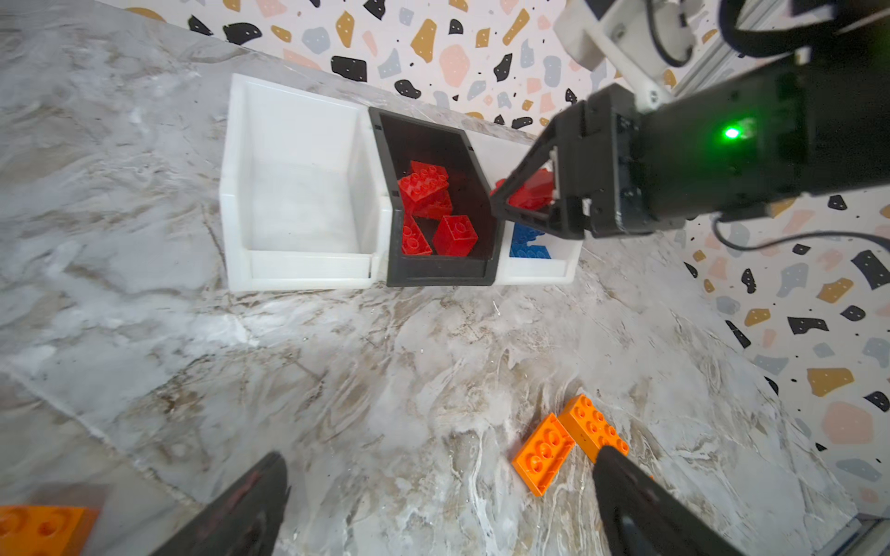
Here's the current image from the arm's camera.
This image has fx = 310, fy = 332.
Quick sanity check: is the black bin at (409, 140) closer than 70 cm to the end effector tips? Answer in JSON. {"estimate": true}
